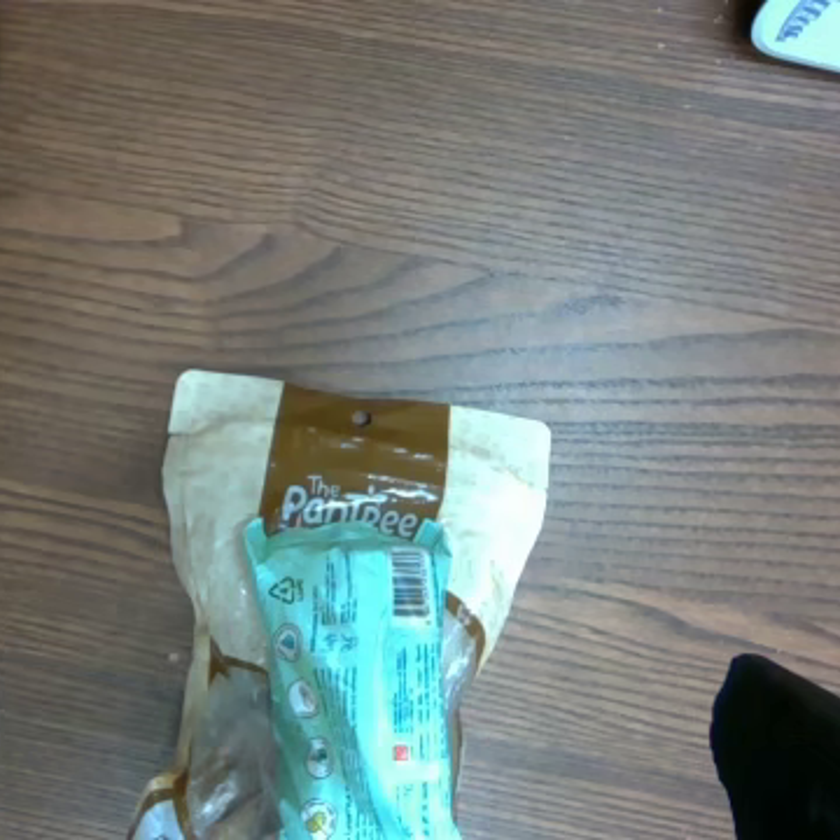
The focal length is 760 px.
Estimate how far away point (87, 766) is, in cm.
31.6
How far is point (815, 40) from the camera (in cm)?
29.2
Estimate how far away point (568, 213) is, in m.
0.32
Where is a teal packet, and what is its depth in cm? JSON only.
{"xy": [348, 579], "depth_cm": 26.7}
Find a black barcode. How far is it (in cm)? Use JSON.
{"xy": [411, 558], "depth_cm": 27.5}
